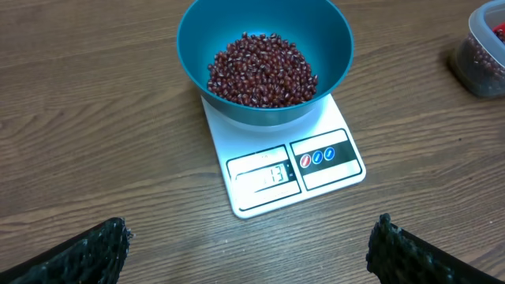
I can touch the blue bowl at pixel (309, 23) with my fingertips by moving 64 mm right, 66 mm up and 250 mm forward.
The axial distance from the jaws to the white scale at pixel (292, 161) is 170 mm.
I need to move sideways to line up with the white scale at pixel (292, 161), and the move is 42 mm right.
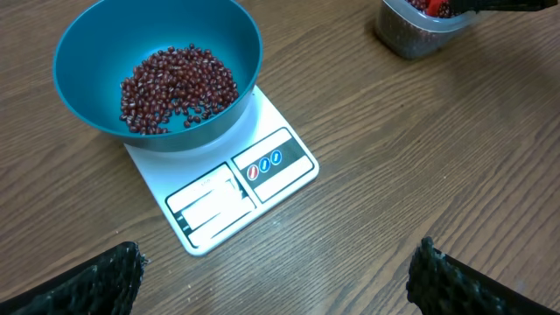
I can touch the bowl at pixel (125, 29) with my fingertips by moving 154 mm left, 64 mm up and 235 mm forward.
The axial distance from the jaws to the scale at pixel (219, 183) is 165 mm.
I need to move sideways to line up with the scale at pixel (219, 183), and the move is 59 mm left.
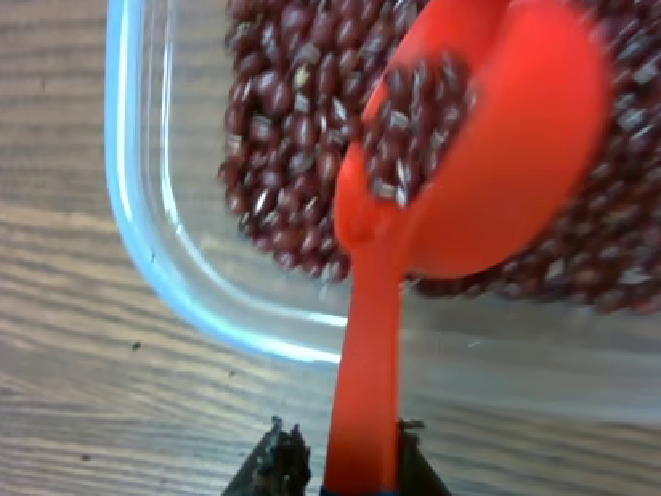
I can touch the red scoop at pixel (510, 28) with my fingertips by moving 37 mm right, 72 mm up and 59 mm forward.
